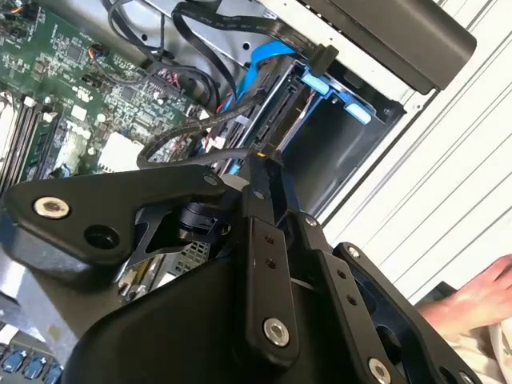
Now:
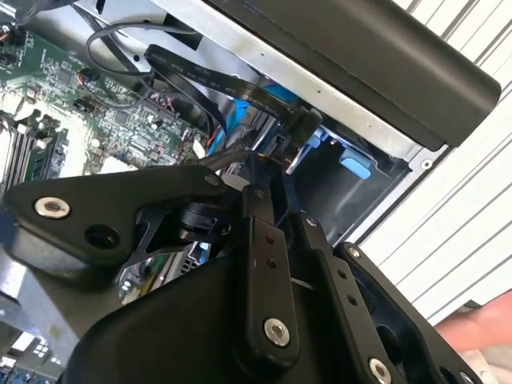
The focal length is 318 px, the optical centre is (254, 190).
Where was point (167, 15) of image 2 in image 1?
out of view
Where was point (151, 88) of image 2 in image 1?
[160, 63]
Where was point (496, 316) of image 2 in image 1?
[470, 299]
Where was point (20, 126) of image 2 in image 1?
[27, 98]
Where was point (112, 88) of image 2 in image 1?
[120, 64]
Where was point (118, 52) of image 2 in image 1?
[127, 30]
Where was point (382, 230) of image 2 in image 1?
[369, 207]
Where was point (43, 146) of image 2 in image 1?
[49, 120]
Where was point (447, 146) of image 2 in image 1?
[435, 89]
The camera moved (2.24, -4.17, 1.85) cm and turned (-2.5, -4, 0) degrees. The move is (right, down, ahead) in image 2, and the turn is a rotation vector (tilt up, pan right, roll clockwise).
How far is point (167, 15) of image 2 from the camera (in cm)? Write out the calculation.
In image 1: out of view, so can't triangulate
Depth ≈ 18.7 cm
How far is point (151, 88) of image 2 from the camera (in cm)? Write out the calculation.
In image 1: (160, 63)
Lens distortion: small
Corrected for the turn = (160, 63) rotated by (2.5, 4, 0) degrees = (182, 49)
Shift in y = 49 - 88 = -39 px
Pixels from centre = 49 - 190 = -141 px
Depth = (focal length · move down - pixels from centre · move ahead) / shift = (318 · (-4.17) - (-141) · 1.85) / (-39) = (-1326.06 - (-260.85)) / (-39) = -1065.21 / (-39) = 27.3 cm
